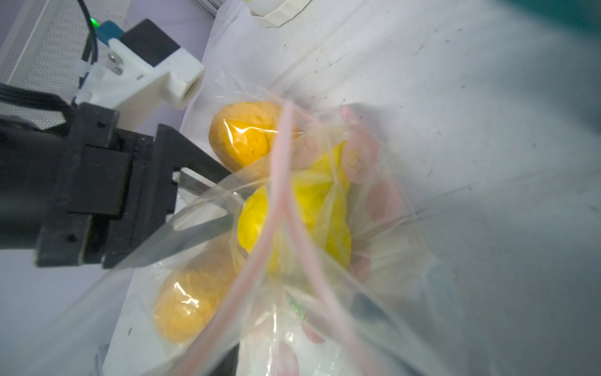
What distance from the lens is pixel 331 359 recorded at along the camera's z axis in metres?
0.12

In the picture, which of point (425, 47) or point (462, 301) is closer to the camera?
point (462, 301)

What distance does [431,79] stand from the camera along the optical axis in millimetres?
124

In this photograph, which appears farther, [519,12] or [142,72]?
[142,72]

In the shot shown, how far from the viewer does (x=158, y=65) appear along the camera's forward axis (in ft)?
0.46

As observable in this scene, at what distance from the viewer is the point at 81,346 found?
15.74 inches

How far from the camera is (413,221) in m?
0.11

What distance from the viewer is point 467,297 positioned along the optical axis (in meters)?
0.09

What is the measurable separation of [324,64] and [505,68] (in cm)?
12.6

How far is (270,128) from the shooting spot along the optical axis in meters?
0.14

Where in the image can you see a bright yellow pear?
[311,206]

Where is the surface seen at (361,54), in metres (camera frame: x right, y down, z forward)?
(0.050, -0.094, 0.165)

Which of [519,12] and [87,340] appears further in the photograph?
[87,340]

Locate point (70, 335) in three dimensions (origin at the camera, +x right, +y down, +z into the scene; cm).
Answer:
(-41.8, 26.0, 38.8)

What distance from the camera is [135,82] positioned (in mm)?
135

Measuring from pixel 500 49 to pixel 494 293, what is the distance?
0.11 meters

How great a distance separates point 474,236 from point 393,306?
48mm

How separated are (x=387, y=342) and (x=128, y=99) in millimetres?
175
